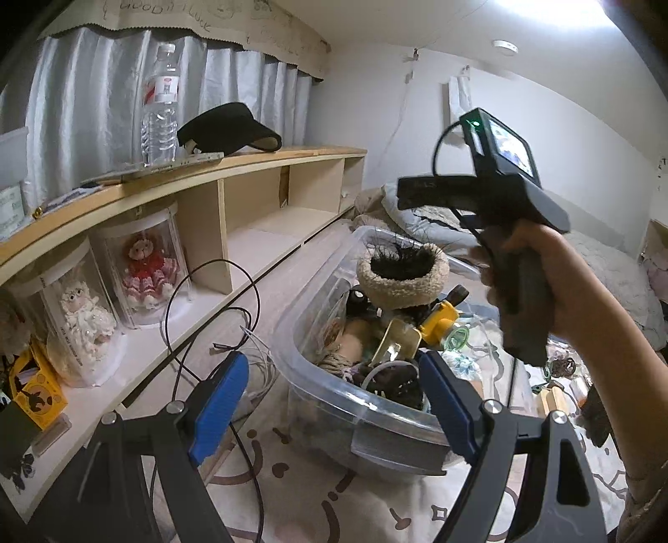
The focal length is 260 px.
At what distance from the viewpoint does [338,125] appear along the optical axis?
3.823 feet

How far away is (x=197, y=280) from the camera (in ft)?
1.748

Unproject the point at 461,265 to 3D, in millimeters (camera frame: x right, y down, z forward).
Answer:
(248, -40, 444)

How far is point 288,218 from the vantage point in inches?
38.20

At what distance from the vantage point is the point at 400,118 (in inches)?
41.16

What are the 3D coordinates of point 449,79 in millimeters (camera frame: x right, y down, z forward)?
(573, -1006, 845)

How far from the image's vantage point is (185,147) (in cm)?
44.7

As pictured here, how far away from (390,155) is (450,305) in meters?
1.060

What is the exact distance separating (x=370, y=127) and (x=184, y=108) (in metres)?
0.930

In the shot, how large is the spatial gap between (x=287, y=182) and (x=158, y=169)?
2.881ft

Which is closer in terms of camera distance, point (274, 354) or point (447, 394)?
point (447, 394)

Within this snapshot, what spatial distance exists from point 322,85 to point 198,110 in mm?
825

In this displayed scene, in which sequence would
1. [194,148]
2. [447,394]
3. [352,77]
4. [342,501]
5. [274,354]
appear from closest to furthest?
[447,394], [274,354], [342,501], [194,148], [352,77]

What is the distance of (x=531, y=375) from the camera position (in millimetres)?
440

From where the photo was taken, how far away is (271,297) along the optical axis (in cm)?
58.5

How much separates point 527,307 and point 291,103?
1175 mm

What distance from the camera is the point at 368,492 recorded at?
0.248 metres

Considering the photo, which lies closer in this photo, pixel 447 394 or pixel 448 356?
pixel 447 394

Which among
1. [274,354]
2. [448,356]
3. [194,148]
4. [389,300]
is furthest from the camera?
[194,148]

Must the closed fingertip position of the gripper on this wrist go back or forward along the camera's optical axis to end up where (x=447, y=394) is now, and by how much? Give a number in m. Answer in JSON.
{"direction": "back", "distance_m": 0.048}

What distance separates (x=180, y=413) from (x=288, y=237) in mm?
774

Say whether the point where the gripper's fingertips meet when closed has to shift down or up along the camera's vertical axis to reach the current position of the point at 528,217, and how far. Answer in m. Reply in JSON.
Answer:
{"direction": "up", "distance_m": 0.080}

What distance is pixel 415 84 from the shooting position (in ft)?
3.026

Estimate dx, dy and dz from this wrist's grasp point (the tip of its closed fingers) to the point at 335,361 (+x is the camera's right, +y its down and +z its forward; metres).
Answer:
(0.006, 0.063, 0.193)

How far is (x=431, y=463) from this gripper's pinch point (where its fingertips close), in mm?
130

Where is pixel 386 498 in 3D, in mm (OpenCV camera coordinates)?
(70, 272, 240)

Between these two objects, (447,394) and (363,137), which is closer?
(447,394)
